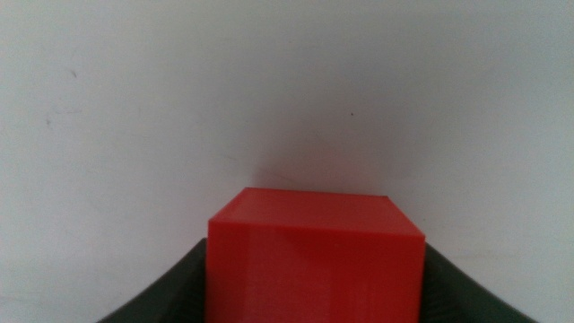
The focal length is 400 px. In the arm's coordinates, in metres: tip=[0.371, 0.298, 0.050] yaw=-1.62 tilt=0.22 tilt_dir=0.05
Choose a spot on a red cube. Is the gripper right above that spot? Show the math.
Red cube: at (314, 261)
Where the gripper would land: (306, 273)
Gap right in the picture ≈ 0.001 m
Gap up in the picture ≈ 0.013 m
Picture right, in the arm's axes = (cos(yaw), sin(yaw)) = (cos(-1.62), sin(-1.62)) = (-0.049, -0.999)
Picture up, in the arm's axes = (-sin(yaw), cos(yaw)) = (0.999, -0.049)
Move = gap right · picture right + gap up · picture up = 0.001 · (-0.049, -0.999) + 0.013 · (0.999, -0.049) = (0.013, -0.002) m
New position = tip + move = (0.371, 0.298) + (0.013, -0.002) = (0.384, 0.296) m
Length of the move = √(0.013² + (-0.002)²) = 0.013 m
Lined up (within 0.02 m)? 0.013 < 0.02, so yes
